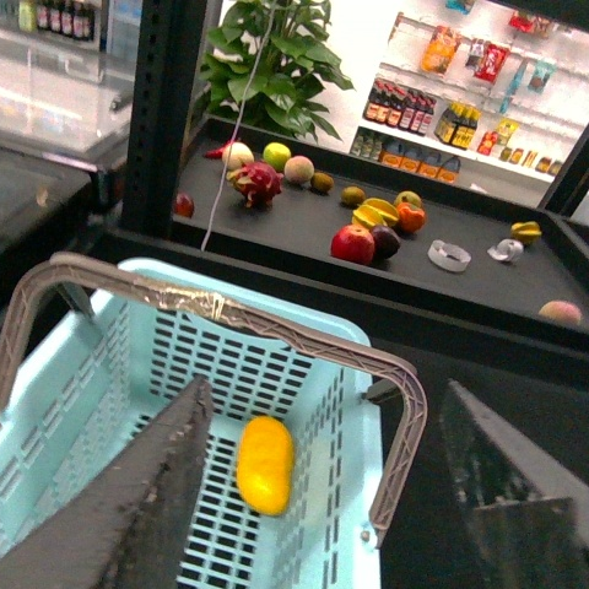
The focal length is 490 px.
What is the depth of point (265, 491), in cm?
52.1
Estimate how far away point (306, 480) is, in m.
0.51
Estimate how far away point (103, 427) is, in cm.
53.3
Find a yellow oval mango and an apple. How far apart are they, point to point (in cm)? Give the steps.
Yellow oval mango: pixel (265, 459), depth ~ 54.4 cm
Apple: pixel (352, 242), depth ~ 106.5 cm
Offset in the image plane ~ 35.3 cm
Depth offset = 106.5 - 54.4 = 52.1 cm
Straight-line distance = sqrt(offset in the image plane**2 + depth offset**2) = sqrt(35.3**2 + 52.1**2) = 62.9 cm
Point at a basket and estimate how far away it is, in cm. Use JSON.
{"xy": [109, 367], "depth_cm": 51.1}
